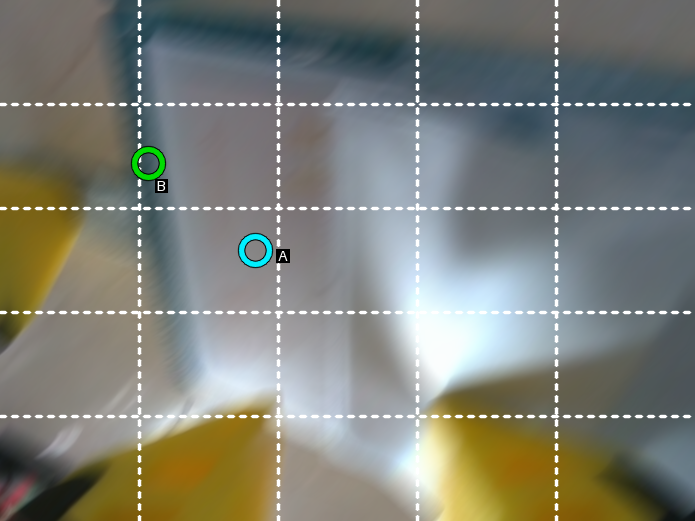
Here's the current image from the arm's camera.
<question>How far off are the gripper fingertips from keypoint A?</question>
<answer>1.7 in.</answer>
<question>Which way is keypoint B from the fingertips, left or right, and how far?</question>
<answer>1.8 in to the left.</answer>
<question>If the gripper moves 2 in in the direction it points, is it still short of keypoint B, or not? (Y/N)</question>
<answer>N.</answer>
